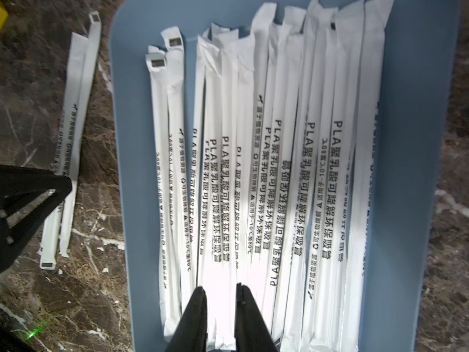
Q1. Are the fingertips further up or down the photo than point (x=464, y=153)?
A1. Down.

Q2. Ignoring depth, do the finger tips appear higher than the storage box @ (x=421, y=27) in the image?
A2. No.

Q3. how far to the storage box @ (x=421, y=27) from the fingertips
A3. 16.5 cm.

